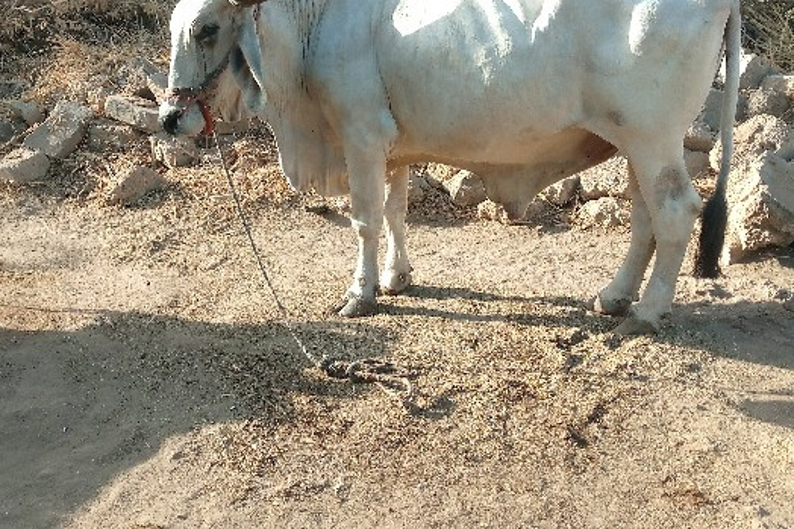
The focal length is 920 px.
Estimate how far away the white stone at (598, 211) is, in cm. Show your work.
Edges: (575, 213), (630, 213)
True size ≈ 34.2 cm
Size in pixels = 630 − 575 = 55 px
Depth = focal length × true size ÷ size in pixels = 920 × 34.2 ÷ 55 = 572.1 cm
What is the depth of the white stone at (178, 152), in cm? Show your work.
Edges: (150, 151), (200, 154)
True size ≈ 37.3 cm
Size in pixels = √((200 − 150)² + (154 − 151)²) = 50 px
Depth = focal length × true size ÷ size in pixels = 920 × 37.3 ÷ 50 = 686.3 cm
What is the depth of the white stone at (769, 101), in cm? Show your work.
Edges: (742, 103), (790, 102)
True size ≈ 32.4 cm
Size in pixels = √((790 − 742)² + (103 − 102)²) = 48 px
Depth = focal length × true size ÷ size in pixels = 920 × 32.4 ÷ 48 = 621.0 cm
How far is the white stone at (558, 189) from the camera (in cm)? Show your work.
Edges: (538, 199), (579, 178)
True size ≈ 30.3 cm
Size in pixels = √((579 − 538)² + (199 − 178)²) = 46 px
Depth = focal length × true size ÷ size in pixels = 920 × 30.3 ÷ 46 = 606.0 cm
